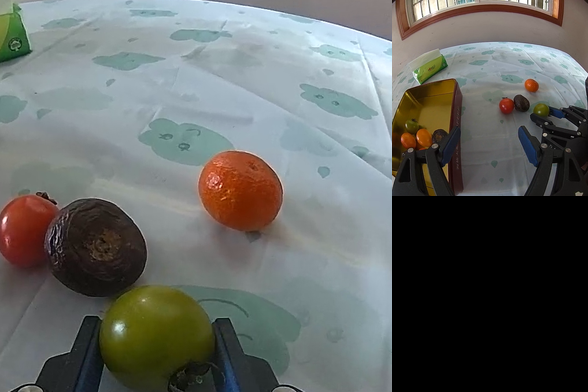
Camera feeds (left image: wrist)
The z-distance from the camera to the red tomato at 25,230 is 13.9 centimetres.
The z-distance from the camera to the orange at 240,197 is 14.5 centimetres.
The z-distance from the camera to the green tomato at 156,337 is 9.6 centimetres.
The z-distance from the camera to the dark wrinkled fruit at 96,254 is 13.0 centimetres.
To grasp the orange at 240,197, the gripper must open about 3.8 centimetres.
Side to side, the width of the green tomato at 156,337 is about 3.3 centimetres.
